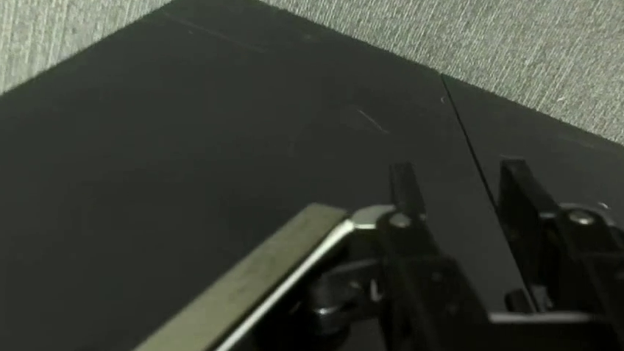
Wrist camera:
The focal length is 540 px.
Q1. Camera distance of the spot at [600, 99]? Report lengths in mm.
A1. 772 millimeters from the camera.

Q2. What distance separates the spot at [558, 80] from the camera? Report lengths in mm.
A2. Roughly 768 millimeters.

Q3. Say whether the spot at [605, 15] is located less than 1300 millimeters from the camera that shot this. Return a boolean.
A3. true

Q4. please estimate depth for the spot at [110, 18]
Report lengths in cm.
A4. 81.4 centimeters, roughly.

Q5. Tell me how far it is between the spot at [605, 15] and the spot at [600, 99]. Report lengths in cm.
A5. Approximately 12.7 centimeters.

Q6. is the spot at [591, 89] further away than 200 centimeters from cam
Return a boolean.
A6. false

